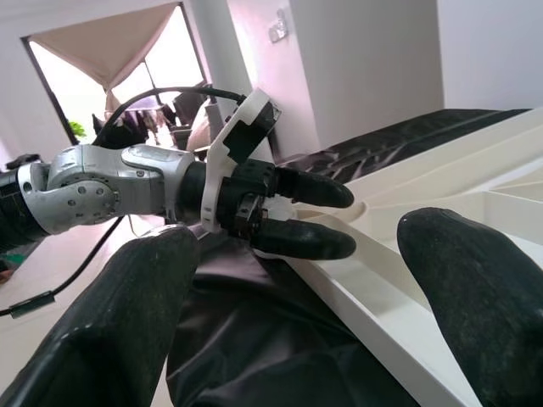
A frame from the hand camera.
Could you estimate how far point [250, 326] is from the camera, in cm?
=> 29.5 cm
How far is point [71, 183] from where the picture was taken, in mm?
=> 245 mm
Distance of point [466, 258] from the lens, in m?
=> 0.071 m
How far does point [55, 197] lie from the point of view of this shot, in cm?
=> 24.3 cm
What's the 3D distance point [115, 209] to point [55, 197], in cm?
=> 4.0 cm
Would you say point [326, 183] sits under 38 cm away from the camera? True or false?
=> True
